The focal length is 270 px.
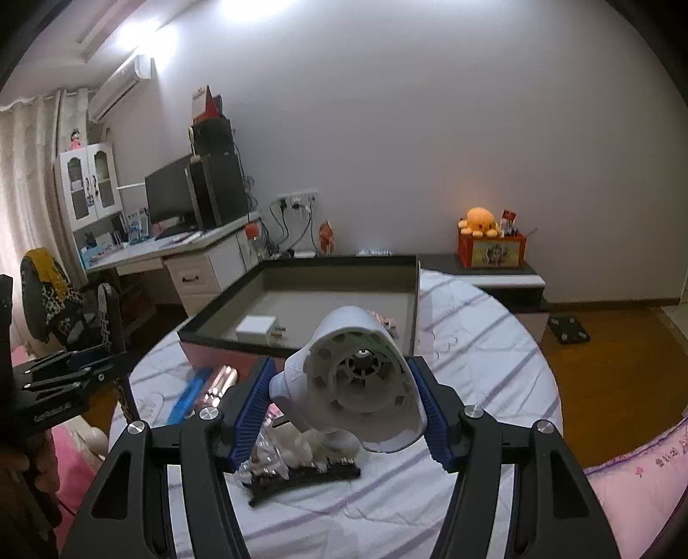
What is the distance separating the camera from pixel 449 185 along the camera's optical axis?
3.808 ft

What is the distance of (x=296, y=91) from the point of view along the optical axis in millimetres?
1069

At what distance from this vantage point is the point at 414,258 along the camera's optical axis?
1.274 feet

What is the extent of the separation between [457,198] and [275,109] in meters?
1.06

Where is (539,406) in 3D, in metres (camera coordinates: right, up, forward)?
(0.185, -0.103, 0.177)

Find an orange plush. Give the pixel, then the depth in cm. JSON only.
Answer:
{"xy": [480, 222], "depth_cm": 103.1}

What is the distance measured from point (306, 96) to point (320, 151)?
12.78 inches

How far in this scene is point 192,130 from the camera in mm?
986

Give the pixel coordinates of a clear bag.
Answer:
[297, 447]

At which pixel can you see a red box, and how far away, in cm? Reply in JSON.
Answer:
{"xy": [492, 252], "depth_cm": 106.1}

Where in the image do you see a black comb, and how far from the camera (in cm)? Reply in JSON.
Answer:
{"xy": [305, 477], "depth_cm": 16.4}

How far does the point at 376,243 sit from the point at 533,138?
1079 mm

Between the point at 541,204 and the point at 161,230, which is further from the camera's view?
the point at 161,230

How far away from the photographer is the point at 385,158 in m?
1.17

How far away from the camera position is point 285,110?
113.3 centimetres

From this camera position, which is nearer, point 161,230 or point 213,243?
point 213,243

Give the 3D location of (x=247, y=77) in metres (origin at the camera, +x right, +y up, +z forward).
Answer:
(-0.516, 1.224, 1.053)

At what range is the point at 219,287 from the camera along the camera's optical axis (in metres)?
1.11

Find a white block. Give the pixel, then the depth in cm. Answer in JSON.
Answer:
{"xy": [256, 329], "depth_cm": 32.4}

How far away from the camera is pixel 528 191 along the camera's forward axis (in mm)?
1055

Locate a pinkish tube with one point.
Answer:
(222, 381)

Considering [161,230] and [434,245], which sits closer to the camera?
[434,245]

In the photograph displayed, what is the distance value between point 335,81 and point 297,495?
1.49 metres
